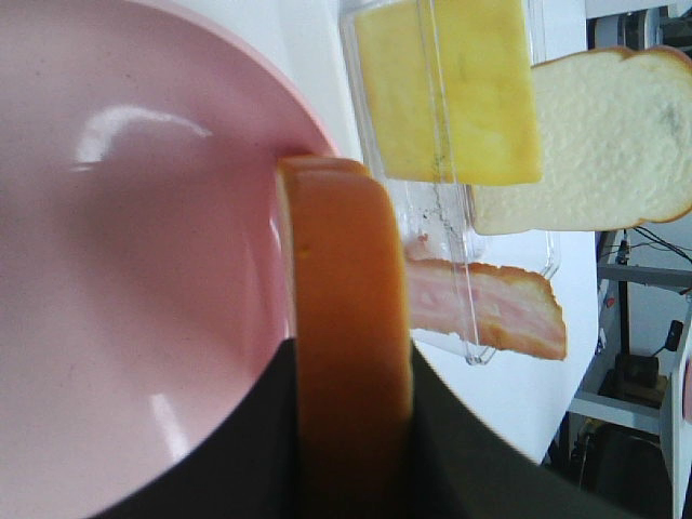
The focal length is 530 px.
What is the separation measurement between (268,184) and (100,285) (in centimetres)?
6.8

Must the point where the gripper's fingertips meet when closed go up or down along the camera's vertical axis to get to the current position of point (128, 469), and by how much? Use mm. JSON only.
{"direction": "down", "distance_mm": 45}

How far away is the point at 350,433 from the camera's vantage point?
0.081 meters

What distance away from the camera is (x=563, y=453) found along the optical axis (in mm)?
2147

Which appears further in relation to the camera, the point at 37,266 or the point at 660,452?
the point at 660,452

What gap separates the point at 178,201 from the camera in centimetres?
18.2

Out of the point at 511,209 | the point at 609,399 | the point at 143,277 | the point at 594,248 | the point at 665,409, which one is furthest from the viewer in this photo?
the point at 609,399

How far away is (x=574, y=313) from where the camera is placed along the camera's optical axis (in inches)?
22.95

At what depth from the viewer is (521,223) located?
0.340m

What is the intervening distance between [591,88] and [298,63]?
0.543ft

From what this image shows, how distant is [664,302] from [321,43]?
4078 millimetres

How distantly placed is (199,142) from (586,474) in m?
2.260

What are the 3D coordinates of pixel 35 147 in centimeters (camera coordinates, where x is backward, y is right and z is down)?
(-14.7, -8.4, -2.4)

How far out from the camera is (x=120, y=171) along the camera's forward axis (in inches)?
6.55

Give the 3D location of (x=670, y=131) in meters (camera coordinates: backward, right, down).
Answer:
(-0.281, 0.171, -0.055)

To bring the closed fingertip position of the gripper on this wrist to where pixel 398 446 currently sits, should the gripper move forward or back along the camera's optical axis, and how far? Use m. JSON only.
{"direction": "back", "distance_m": 0.039}

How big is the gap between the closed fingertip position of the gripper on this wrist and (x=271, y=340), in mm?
104

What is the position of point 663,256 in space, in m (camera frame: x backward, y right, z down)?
(-3.300, 1.956, 0.129)

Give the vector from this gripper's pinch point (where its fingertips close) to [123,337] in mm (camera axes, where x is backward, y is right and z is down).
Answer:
(-51, -70, 1)

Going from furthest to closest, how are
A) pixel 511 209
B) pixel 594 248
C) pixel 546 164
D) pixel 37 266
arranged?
pixel 594 248
pixel 511 209
pixel 546 164
pixel 37 266

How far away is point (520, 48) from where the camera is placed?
201mm

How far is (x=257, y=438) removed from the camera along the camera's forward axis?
0.078 metres

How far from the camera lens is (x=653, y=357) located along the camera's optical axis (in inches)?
150.93

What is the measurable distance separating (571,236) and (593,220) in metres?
0.257

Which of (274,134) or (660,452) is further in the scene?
(660,452)

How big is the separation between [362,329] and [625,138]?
0.266m

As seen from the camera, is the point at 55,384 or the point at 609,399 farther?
the point at 609,399
